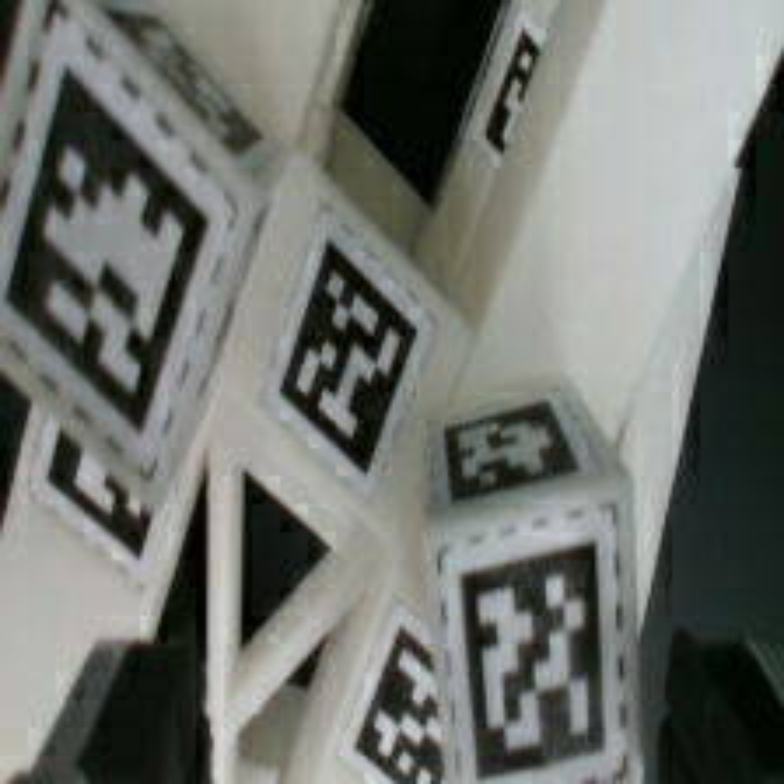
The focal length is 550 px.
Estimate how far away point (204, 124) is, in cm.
7.4
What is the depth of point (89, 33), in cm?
6.9
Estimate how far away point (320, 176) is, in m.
0.102
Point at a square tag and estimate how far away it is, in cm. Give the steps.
Position in the image: (351, 348)
Endpoints: (284, 332), (417, 377)
Apparent span = √((417 - 284)² + (377 - 332)²) = 140 px
Real span ≈ 2.6 cm
Depth = focal length × real span / apparent span = 550 × 2.6 / 140 = 10.2 cm
